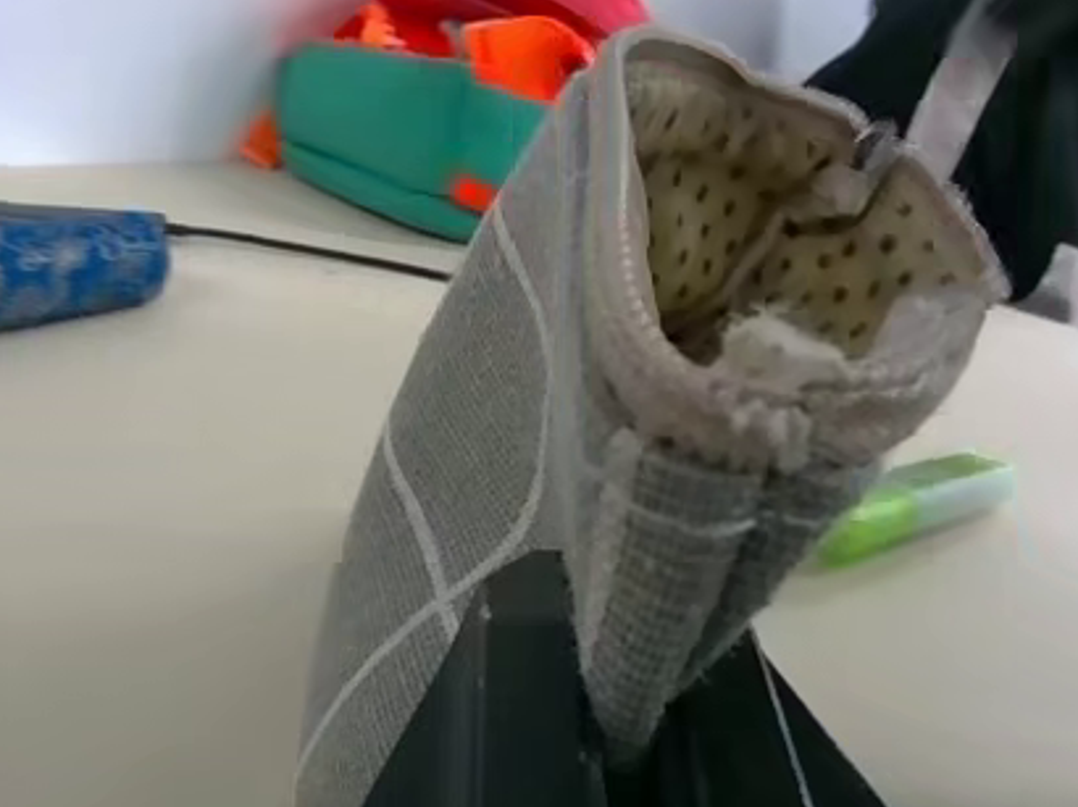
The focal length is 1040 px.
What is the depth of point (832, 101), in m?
0.097
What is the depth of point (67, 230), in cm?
37.3
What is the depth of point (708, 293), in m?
0.106
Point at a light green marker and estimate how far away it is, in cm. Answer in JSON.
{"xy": [929, 495], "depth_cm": 33.6}
